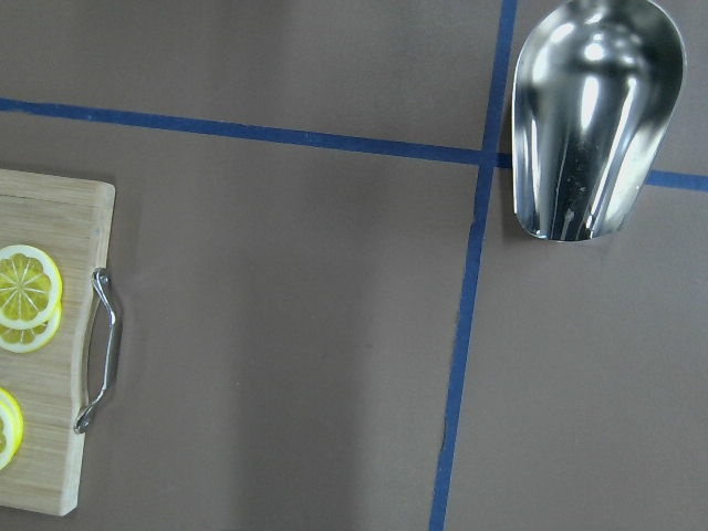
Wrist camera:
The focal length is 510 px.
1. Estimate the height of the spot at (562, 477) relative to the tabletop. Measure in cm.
Its height is 0.0 centimetres.
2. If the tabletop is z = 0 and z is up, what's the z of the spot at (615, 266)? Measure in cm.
Its height is 0.0 centimetres.
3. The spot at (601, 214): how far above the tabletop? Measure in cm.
It's 2.0 centimetres up.
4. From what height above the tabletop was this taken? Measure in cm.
It's 35.4 centimetres up.
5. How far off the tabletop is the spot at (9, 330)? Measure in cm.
Its height is 2.2 centimetres.
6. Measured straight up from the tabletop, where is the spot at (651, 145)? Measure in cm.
It's 3.0 centimetres up.
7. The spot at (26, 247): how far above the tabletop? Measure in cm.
Its height is 2.3 centimetres.
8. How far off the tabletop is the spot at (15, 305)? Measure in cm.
It's 2.5 centimetres up.
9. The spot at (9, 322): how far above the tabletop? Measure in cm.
It's 2.5 centimetres up.
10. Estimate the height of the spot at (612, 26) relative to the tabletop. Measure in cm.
Its height is 4.0 centimetres.
